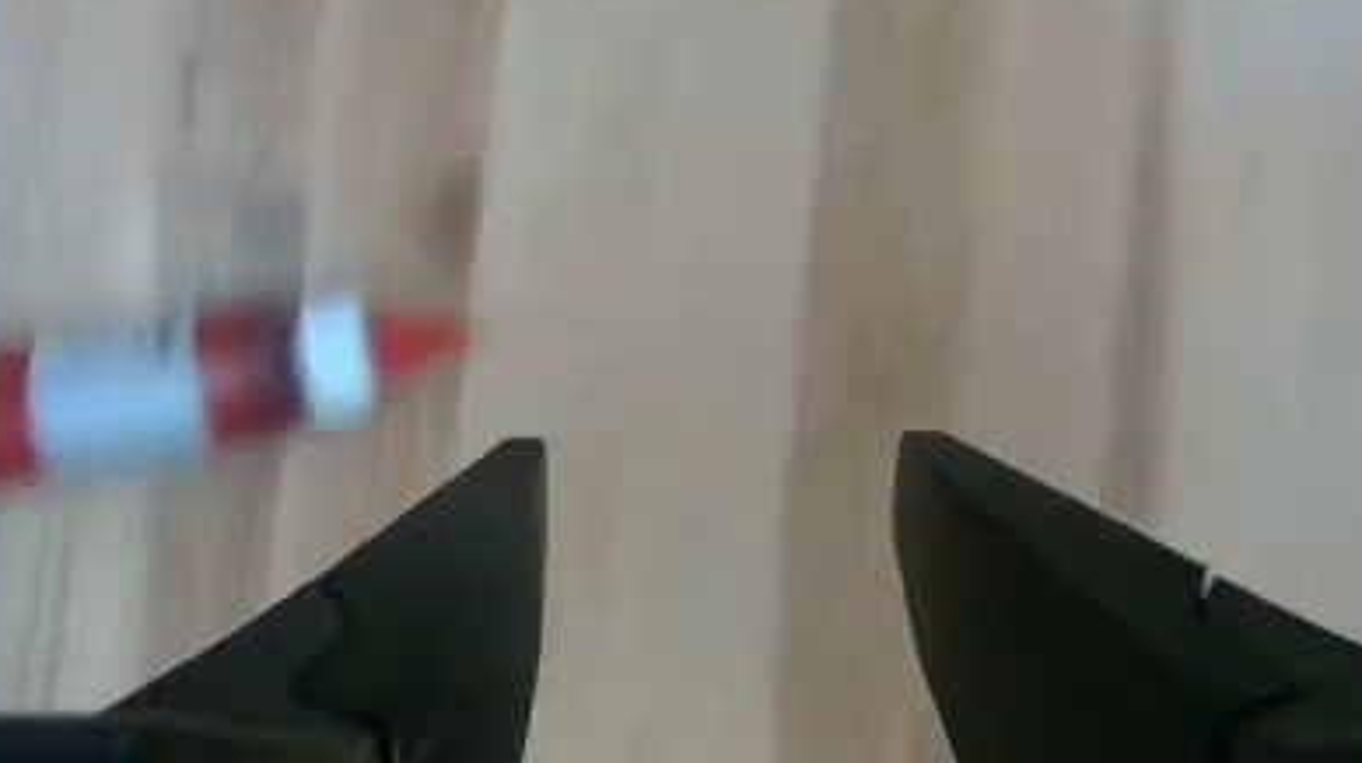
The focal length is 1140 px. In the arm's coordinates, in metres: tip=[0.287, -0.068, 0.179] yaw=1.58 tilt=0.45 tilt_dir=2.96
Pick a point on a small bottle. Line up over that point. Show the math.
Small bottle: at (99, 400)
Going straight down, the gripper lands at: (604, 425)
Error right in the image ≈ -0.117 m
Error up in the image ≈ 0.007 m
Image right, in the arm's axes = (cos(yaw), sin(yaw)) = (cos(1.58), sin(1.58)) = (-0.009, 1.000)
Image up, in the arm's axes = (-sin(yaw), cos(yaw)) = (-1.000, -0.009)
Move = error right × image right + error up × image up = -0.117 × (-0.009, 1.000) + 0.007 × (-1.000, -0.009) = (-0.006, -0.117) m
Goal = tip + move = (0.287, -0.068) + (-0.006, -0.117) = (0.281, -0.185) m
Length of the move = √((-0.006)² + (-0.117)²) = 0.117 m
Lined up to begin with (within 0.02 m)? 0.117 ≥ 0.02, so no
